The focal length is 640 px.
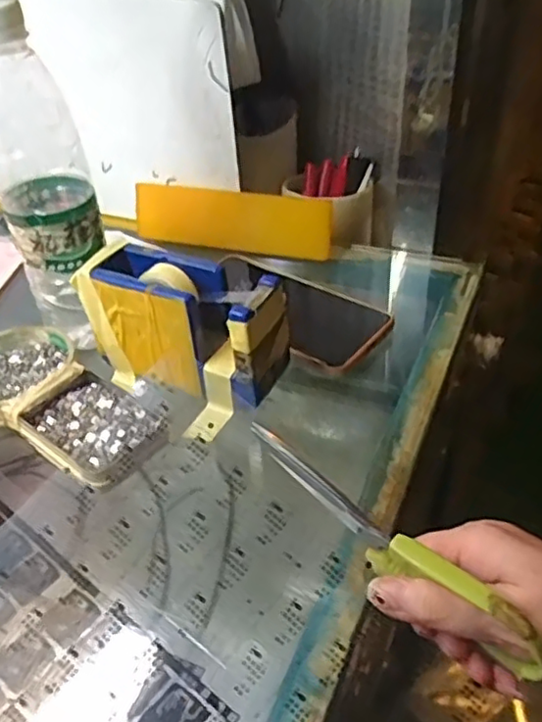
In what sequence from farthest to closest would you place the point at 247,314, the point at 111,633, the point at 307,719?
the point at 247,314
the point at 111,633
the point at 307,719

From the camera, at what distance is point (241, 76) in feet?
1.893

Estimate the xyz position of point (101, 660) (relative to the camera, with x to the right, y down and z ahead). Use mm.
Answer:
(-81, 143, 297)

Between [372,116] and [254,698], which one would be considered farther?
[372,116]

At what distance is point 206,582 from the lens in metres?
0.295

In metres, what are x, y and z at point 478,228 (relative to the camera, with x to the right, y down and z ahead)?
(0.213, -0.135, 0.667)

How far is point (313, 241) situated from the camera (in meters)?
0.575

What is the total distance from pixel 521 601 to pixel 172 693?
159 mm

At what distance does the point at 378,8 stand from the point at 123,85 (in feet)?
0.744

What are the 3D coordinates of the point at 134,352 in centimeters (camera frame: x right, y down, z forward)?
(-9.3, -0.6, 43.3)

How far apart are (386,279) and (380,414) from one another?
152 mm

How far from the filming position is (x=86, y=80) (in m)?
0.583

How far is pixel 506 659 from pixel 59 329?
0.365m

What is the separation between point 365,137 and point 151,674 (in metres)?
0.534

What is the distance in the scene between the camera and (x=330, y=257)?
57.5 cm

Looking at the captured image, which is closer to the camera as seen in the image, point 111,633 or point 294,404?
point 111,633

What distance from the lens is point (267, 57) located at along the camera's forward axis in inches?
25.44

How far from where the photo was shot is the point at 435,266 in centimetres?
55.5

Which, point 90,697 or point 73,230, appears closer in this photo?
point 90,697

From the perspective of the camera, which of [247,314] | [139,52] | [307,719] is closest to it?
[307,719]

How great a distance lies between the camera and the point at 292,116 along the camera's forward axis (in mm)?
638

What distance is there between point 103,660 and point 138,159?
45.9 cm

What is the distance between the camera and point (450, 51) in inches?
18.10
